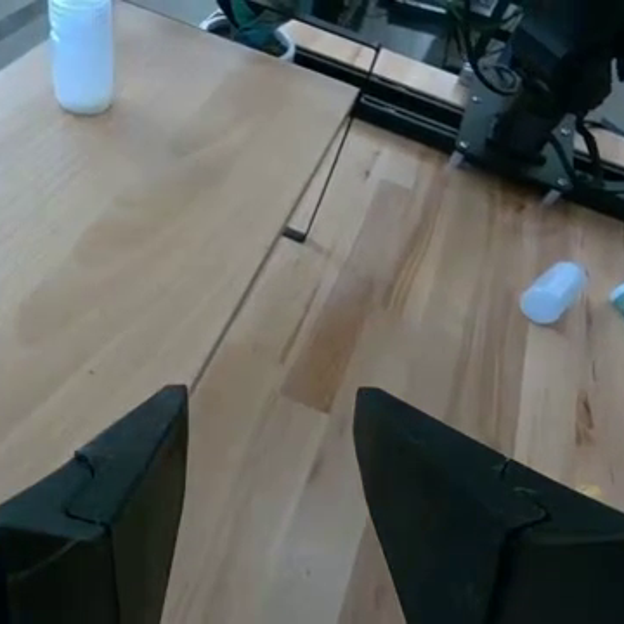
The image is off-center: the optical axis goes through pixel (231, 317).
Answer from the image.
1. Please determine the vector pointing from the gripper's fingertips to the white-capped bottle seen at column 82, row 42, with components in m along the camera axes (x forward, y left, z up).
(0.166, 0.083, 0.155)
